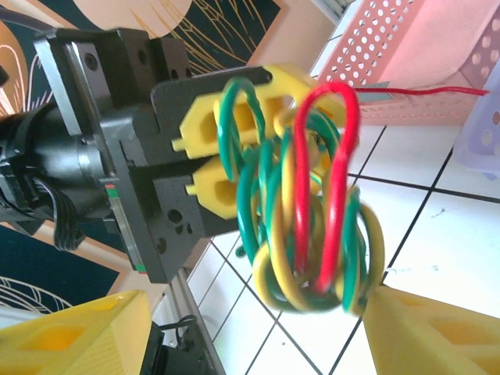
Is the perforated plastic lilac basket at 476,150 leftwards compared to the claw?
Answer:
no
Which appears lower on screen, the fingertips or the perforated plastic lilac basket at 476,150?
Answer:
the fingertips
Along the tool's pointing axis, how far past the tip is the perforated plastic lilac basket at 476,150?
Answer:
roughly 112 millimeters
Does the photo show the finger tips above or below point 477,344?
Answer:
above
